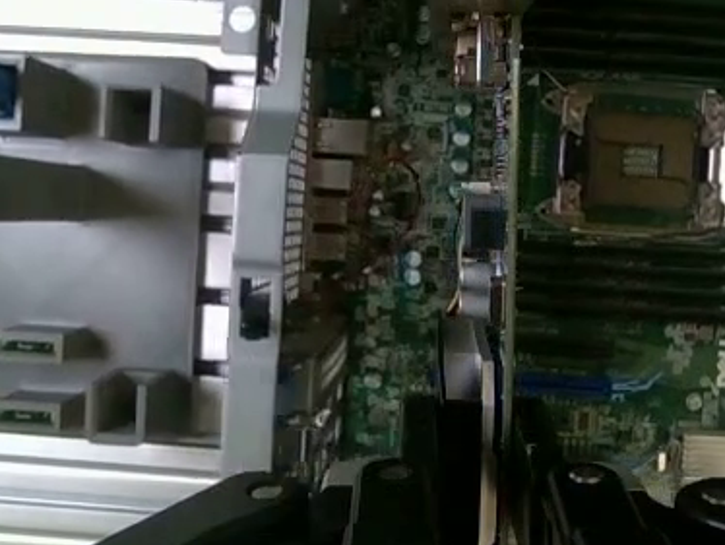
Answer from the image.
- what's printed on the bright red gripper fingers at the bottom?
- the gripper parts at the bottom are black, not bright red.
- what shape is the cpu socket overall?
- roughly square
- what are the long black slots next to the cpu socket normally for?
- they're for plugging in memory sticks.
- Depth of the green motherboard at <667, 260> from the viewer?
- Estimated at 37.5 centimetres.
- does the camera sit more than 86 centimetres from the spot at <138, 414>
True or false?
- false
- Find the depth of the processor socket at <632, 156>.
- 37.4 centimetres or so.
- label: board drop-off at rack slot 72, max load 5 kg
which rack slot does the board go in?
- rack slot 72
